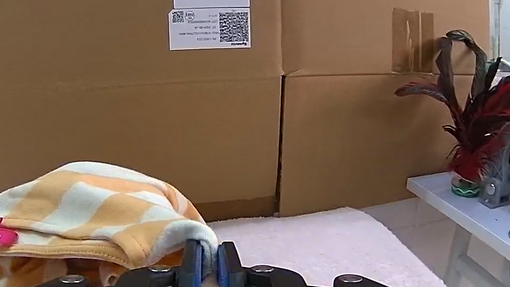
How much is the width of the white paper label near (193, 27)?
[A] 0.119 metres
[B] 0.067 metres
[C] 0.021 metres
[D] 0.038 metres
D
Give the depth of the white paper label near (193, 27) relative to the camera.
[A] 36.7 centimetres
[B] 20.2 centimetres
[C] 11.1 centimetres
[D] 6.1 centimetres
A
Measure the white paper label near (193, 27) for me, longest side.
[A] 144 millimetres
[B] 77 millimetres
B
